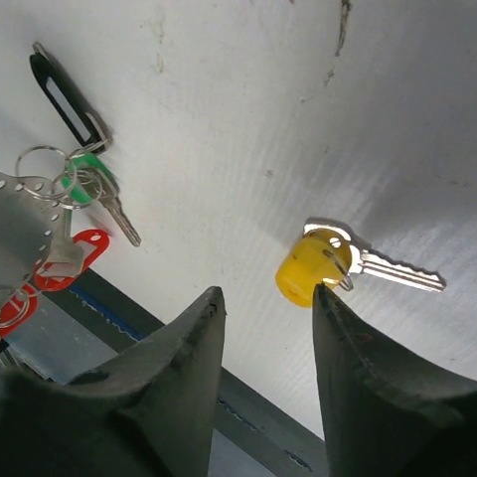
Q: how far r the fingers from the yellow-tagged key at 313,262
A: 2.0 centimeters
